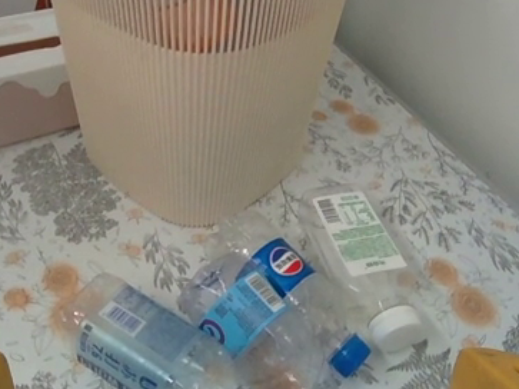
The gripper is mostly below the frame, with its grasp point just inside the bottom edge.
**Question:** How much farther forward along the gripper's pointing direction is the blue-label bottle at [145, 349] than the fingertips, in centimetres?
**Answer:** 22.3 centimetres

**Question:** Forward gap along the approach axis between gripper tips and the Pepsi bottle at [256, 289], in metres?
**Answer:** 0.254 metres

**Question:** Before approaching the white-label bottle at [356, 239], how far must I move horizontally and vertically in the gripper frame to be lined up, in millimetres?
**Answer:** right: 111 millimetres / down: 196 millimetres

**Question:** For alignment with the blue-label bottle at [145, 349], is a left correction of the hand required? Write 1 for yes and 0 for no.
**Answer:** 1

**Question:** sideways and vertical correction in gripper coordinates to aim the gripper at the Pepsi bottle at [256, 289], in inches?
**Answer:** right: 0.8 inches / down: 7.1 inches

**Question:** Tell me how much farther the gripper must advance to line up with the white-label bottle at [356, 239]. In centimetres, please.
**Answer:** 34.5 centimetres

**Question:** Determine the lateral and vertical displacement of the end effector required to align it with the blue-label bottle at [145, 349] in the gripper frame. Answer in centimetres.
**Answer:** left: 5.8 centimetres / down: 20.7 centimetres

